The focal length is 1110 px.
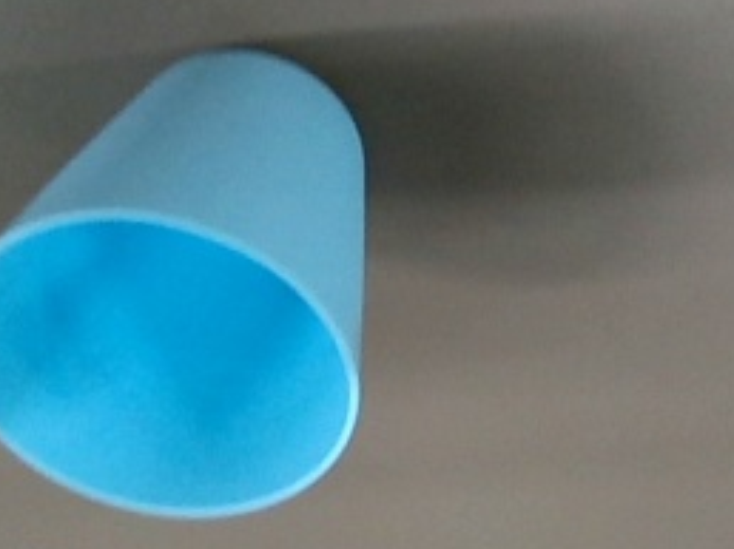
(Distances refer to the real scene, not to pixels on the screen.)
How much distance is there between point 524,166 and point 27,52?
0.122 metres

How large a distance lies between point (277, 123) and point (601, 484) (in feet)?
0.541

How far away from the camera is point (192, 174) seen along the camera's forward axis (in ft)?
0.691

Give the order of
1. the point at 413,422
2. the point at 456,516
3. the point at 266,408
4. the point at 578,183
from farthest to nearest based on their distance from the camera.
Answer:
the point at 456,516 > the point at 413,422 > the point at 578,183 > the point at 266,408

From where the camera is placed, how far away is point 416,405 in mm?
324

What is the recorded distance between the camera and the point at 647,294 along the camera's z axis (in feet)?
0.943

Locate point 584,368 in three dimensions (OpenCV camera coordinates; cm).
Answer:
(6.1, 2.6, 30.7)

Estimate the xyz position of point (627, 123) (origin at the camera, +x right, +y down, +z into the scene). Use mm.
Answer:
(62, -36, 257)

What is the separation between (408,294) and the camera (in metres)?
0.298

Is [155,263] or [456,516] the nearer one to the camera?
[155,263]

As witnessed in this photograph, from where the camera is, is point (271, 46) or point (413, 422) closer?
point (271, 46)

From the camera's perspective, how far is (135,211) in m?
0.199

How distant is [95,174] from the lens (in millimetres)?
215

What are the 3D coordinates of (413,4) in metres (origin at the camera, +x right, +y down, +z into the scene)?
(0.011, -0.061, 0.245)

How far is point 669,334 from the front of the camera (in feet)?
0.967

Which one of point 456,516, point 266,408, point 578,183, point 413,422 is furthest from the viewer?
point 456,516

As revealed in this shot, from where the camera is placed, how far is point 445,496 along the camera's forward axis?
34.7 cm

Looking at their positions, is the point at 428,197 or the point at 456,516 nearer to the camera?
the point at 428,197

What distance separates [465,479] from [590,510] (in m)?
0.041

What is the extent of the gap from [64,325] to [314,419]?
6.1 centimetres

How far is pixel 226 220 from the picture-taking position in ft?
0.658

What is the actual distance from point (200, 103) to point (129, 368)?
2.49 inches

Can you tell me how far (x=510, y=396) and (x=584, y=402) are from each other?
0.021 metres
